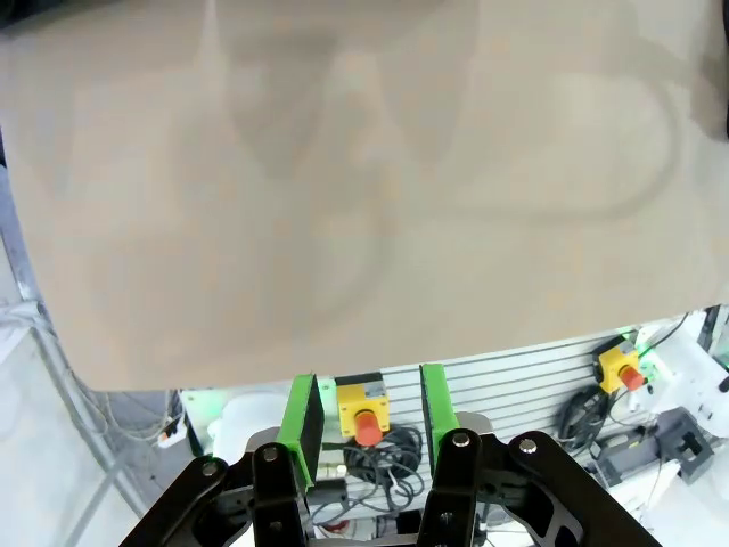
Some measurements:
Seen from the camera, pixel (624,530) lies at a depth of six centimetres.
The depth of pixel (84,372) is forty centimetres.
The segment joining pixel (235,514) and pixel (591,114) has a length of forty-four centimetres.
Depth-wise, of pixel (591,114) and pixel (19,268), the nearer is pixel (591,114).
From where the picture was taken, pixel (235,514) is about nine centimetres away.
In this image, the depth of pixel (665,296) is roughly forty-nine centimetres.
